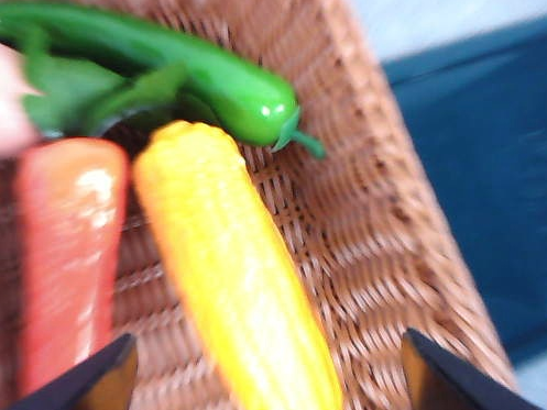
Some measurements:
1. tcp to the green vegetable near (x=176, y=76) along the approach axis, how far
About 11.0cm along the axis.
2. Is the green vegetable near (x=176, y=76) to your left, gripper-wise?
Yes
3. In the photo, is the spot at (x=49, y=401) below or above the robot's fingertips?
The spot at (x=49, y=401) appears below the robot's fingertips in the photo.
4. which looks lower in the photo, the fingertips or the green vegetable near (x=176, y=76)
In the photo, the fingertips appear lower than the green vegetable near (x=176, y=76).
